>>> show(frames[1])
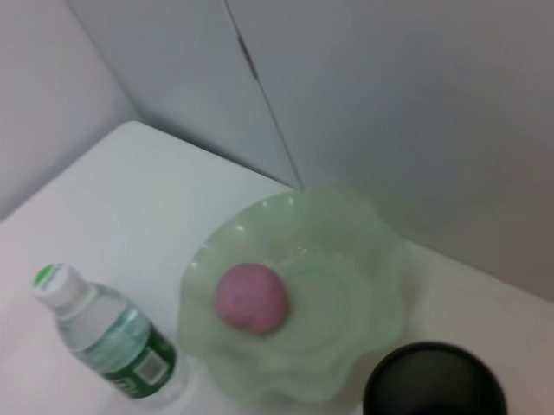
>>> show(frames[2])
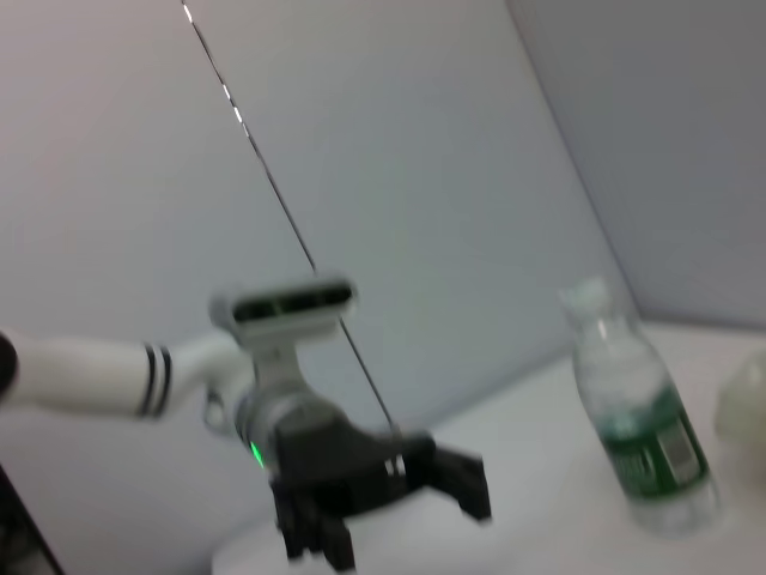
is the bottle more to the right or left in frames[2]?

right

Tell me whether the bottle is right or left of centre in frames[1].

left

